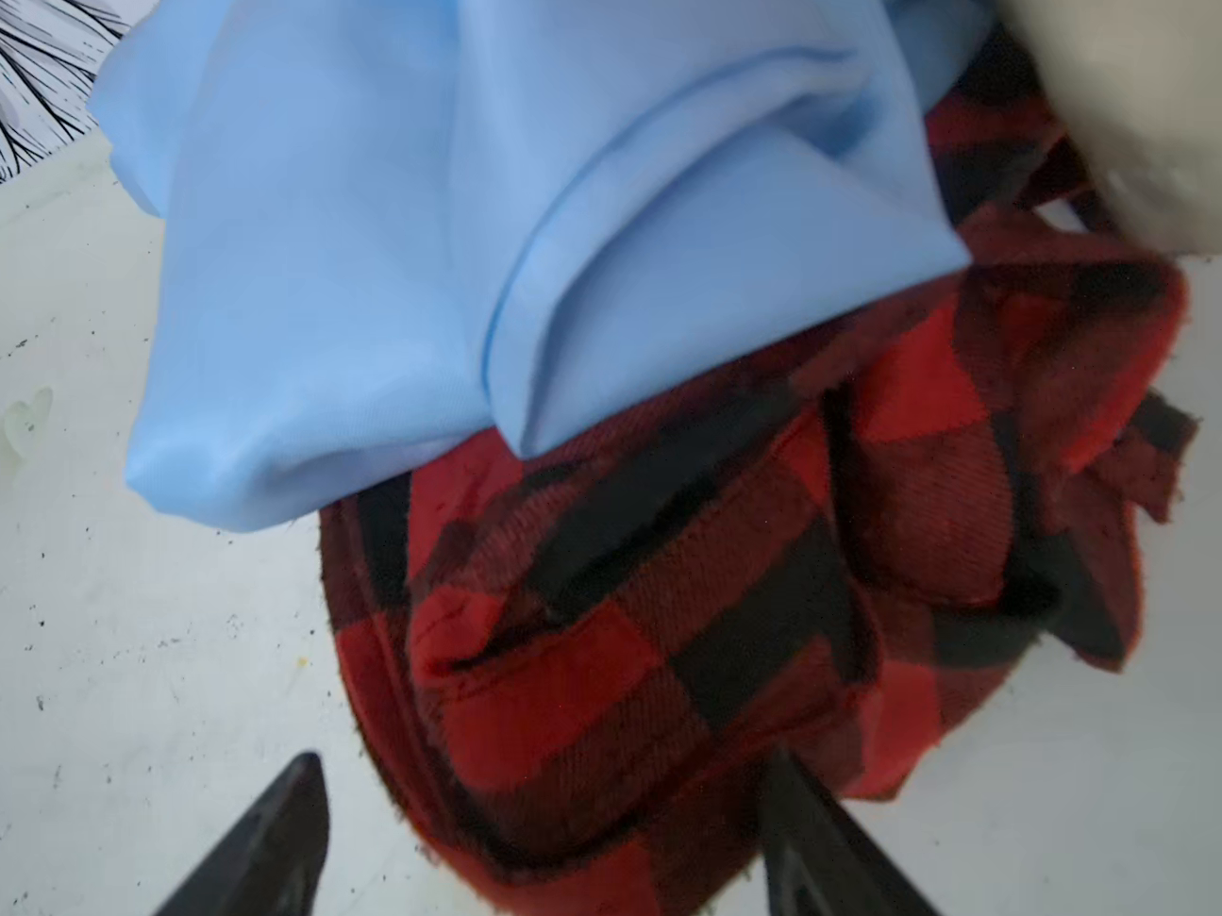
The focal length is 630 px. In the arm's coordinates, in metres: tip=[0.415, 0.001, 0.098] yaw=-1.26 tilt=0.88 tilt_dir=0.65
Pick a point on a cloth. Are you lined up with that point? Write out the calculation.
Cloth: pixel (789, 559)
Where the gripper would land if lowered straight down: (535, 783)
Offset right in the image ≈ 0.039 m
Offset up in the image ≈ 0.030 m
Image right, in the arm's axes = (cos(yaw), sin(yaw)) = (cos(-1.26), sin(-1.26)) = (0.306, -0.952)
Image up, in the arm's axes = (-sin(yaw), cos(yaw)) = (0.952, 0.306)
Move = offset right × image right + offset up × image up = 0.039 × (0.306, -0.952) + 0.030 × (0.952, 0.306) = (0.040, -0.028) m
Target = tip + move = (0.415, 0.001) + (0.040, -0.028) = (0.455, -0.027) m
Length of the move = √(0.040² + (-0.028)²) = 0.049 m
Lined up (within 0.02 m)? 0.049 ≥ 0.02, so no
